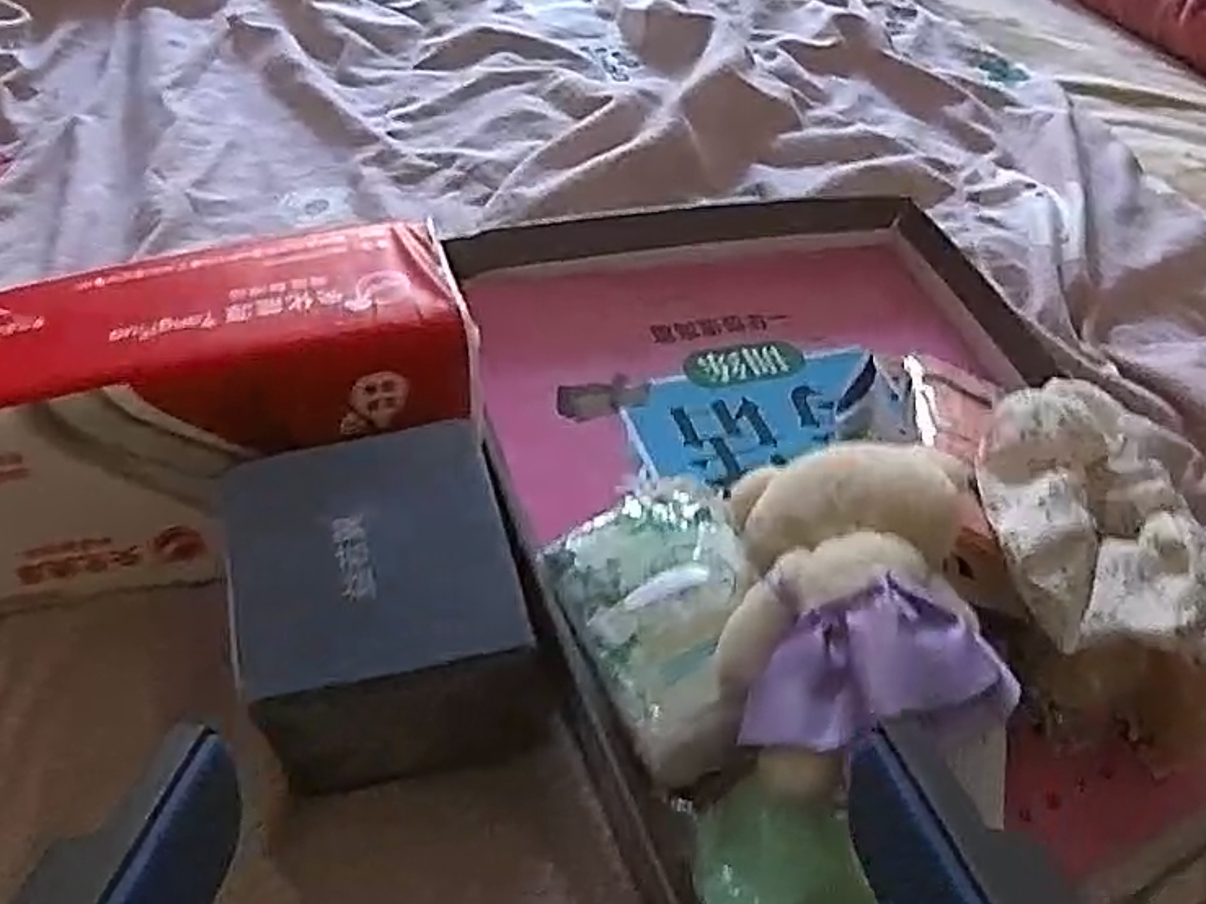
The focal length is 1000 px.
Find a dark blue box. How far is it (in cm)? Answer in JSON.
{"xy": [384, 598], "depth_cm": 24.3}
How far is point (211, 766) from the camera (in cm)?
10.5
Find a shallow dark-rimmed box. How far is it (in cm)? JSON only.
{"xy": [694, 226], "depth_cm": 40.3}
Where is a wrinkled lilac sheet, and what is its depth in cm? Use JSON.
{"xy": [319, 35], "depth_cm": 54.5}
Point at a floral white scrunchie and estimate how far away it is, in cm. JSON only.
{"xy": [1086, 516], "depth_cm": 25.4}
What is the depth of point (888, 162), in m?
0.480
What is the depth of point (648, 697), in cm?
23.9
